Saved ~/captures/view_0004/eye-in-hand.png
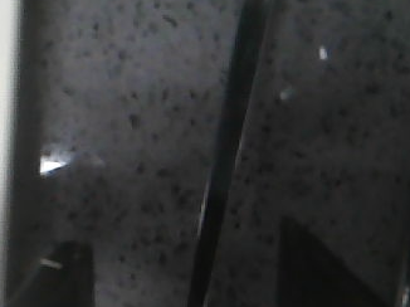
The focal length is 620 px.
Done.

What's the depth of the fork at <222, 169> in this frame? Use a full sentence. The fork at <222, 169> lies at roughly 15.1 cm from the camera.
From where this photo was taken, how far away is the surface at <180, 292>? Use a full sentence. The distance from the camera to the surface at <180, 292> comes out to 15.6 cm.
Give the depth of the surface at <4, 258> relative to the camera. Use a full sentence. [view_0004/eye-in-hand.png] The surface at <4, 258> appears at a camera distance of 15.1 cm.
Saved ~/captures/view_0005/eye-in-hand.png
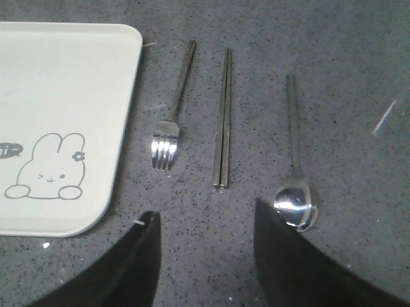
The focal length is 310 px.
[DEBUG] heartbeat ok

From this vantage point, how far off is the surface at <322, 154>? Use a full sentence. From the viewpoint of this photo, the surface at <322, 154> is 30.2 cm away.
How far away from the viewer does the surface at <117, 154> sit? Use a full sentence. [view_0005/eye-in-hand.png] The camera is separated from the surface at <117, 154> by 29.0 cm.
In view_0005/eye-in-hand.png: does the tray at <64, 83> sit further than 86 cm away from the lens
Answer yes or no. no
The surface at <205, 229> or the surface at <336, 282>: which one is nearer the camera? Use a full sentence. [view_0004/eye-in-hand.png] Of the surface at <205, 229> and the surface at <336, 282>, the camera is closer to the surface at <336, 282>.
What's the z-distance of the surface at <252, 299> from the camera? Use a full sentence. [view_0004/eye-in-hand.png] Seen from the camera, the surface at <252, 299> lies at a depth of 15.6 cm.
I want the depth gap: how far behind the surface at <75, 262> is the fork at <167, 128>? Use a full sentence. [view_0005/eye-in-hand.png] The range offset of the fork at <167, 128> beyond the surface at <75, 262> is 7.2 cm.
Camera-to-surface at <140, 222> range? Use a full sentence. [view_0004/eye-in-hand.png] The distance from the camera to the surface at <140, 222> comes out to 15.2 cm.
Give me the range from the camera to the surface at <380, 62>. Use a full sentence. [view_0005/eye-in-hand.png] The range from the camera to the surface at <380, 62> is 37.1 cm.
